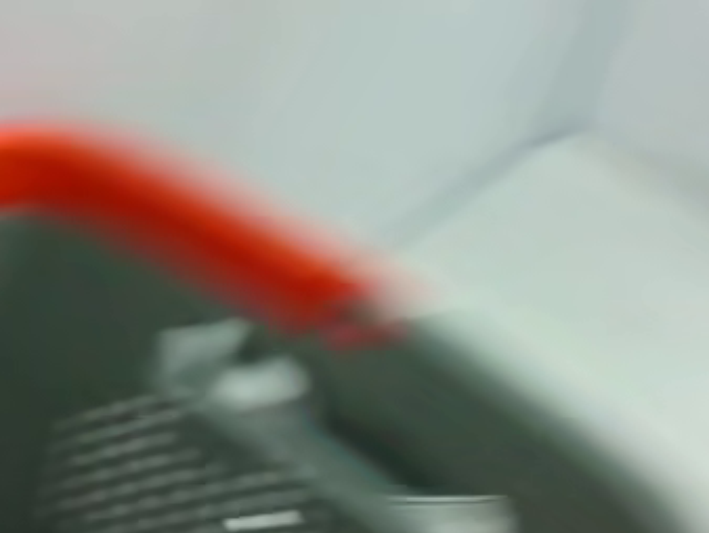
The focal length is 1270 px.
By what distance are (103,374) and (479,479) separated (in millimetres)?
130

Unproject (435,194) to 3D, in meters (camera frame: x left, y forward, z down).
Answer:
(-0.044, 0.695, -0.039)

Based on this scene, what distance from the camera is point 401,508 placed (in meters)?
0.369

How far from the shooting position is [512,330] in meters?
0.646

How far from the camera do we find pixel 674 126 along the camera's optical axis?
31.00 inches

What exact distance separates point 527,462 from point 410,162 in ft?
1.087

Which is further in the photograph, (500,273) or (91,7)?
(500,273)

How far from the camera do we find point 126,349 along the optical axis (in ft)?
1.296

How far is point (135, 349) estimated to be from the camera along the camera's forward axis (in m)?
0.393

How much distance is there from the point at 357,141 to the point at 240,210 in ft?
0.758

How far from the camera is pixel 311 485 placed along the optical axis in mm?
382

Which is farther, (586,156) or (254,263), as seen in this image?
(586,156)

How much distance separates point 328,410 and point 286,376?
0.053 ft

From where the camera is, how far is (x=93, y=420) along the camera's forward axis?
41.5cm

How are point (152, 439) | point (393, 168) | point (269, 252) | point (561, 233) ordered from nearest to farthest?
point (269, 252), point (152, 439), point (393, 168), point (561, 233)

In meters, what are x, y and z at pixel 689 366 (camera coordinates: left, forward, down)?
(-0.169, 0.654, 0.051)

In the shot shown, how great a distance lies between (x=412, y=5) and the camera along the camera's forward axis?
551mm

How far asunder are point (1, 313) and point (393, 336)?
0.423 ft

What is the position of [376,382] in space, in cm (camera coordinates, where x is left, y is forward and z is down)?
(-0.6, 35.1, 3.2)

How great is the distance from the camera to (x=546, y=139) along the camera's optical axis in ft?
2.600

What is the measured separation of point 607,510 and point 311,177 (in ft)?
0.897

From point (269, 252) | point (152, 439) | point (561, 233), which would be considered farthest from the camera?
point (561, 233)

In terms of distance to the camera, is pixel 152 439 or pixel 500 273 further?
pixel 500 273
